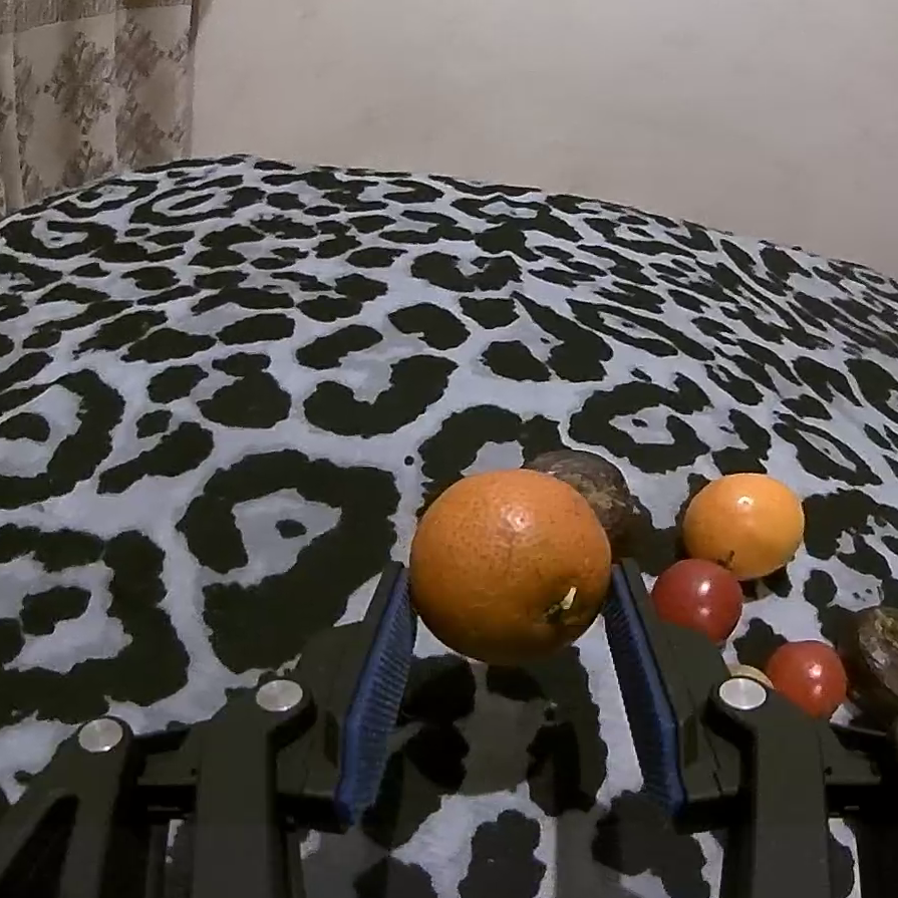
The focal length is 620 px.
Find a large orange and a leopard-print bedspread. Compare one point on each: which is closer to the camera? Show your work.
Large orange: pixel (508, 552), depth ≈ 10.5 cm
Leopard-print bedspread: pixel (145, 442), depth ≈ 19.2 cm
Comparison: 10.5 < 19.2
Closer: large orange
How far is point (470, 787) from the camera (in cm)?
13.6
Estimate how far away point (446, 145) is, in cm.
104.5
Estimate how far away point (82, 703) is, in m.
0.123
